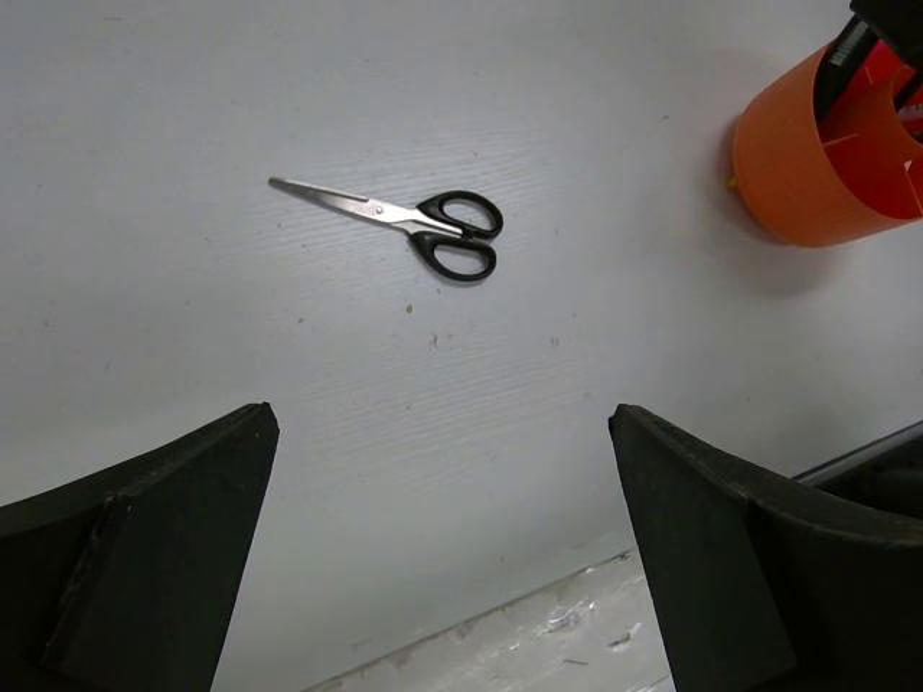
Ignoring sideways offset, the black-handled scissors are ahead of the fingertips along the tool axis by 9.0 inches.
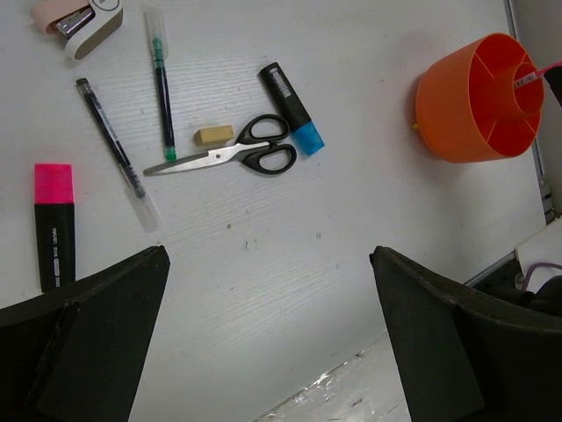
Ignoring sideways offset, the small tan eraser is ahead of the fingertips along the tool axis by 7.2 inches.
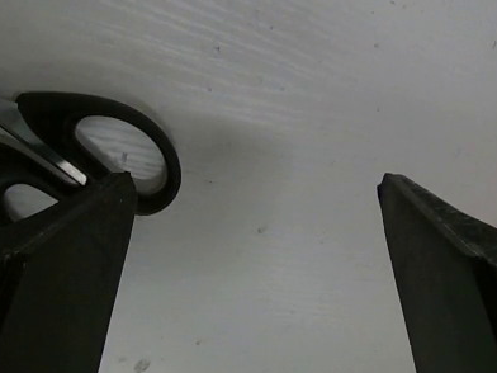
Ignoring sideways offset, the black-handled scissors are ahead of the fingertips along the tool axis by 0.8 inches.
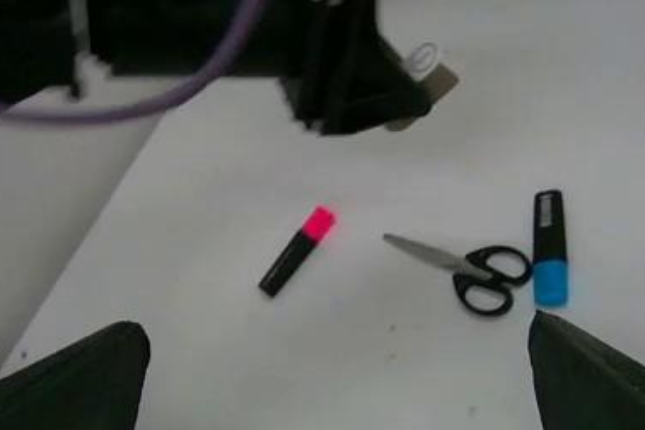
Ignoring sideways offset, the black-handled scissors are ahead of the fingertips along the tool axis by 10.4 inches.
